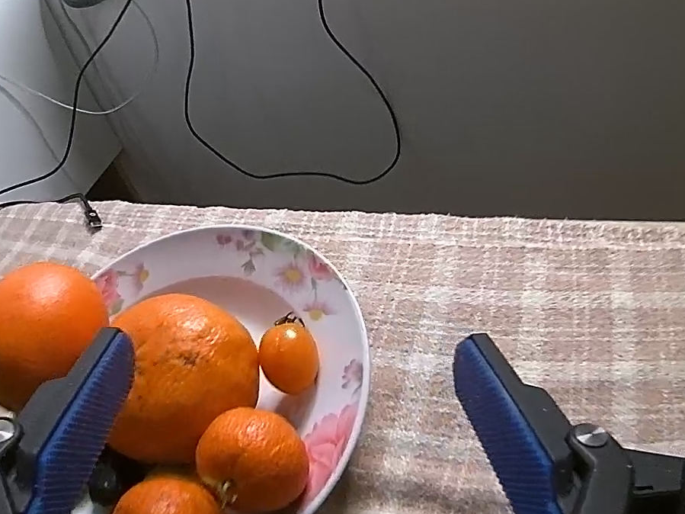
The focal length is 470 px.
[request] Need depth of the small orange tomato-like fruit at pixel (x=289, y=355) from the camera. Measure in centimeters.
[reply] approx. 18.0 cm
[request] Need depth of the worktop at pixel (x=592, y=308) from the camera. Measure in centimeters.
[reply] approx. 18.7 cm
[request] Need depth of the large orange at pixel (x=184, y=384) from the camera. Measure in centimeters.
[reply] approx. 15.6 cm
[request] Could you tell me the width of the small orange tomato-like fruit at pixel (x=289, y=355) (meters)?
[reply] approx. 0.025 m
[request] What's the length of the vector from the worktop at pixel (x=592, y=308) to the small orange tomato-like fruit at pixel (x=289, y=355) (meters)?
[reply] approx. 0.145 m
